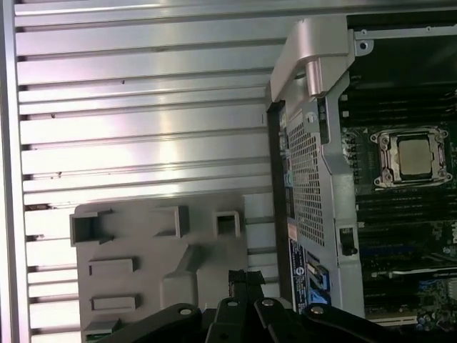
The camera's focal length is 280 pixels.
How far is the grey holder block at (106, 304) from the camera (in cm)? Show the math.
Physical size ≈ 5.7 cm
Opposite edges: (90, 306), (136, 303)
Size in the image = √((136 − 90)² + (306 − 303)²) = 46 px
Depth = focal length × physical size ÷ size in the image = 280 × 5.7 ÷ 46 = 34.7 cm
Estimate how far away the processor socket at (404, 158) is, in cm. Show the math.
Physical size ≈ 8.4 cm
Opposite edges: (380, 160), (444, 155)
Size in the image = √((444 − 380)² + (160 − 155)²) = 64 px
Depth = focal length × physical size ÷ size in the image = 280 × 8.4 ÷ 64 = 36.8 cm
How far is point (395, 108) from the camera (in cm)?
36.0
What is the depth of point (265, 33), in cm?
38.1
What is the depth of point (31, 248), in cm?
36.4
